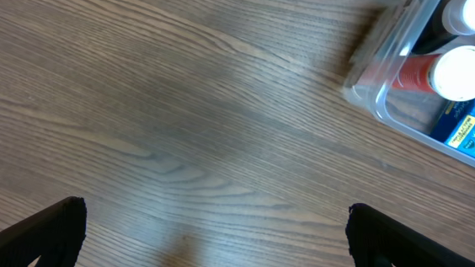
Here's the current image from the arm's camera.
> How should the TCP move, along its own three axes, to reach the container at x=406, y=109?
right by 219 mm, down by 59 mm, forward by 213 mm
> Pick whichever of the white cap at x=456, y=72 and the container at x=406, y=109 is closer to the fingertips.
white cap
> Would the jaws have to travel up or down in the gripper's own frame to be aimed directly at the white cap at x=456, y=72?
up
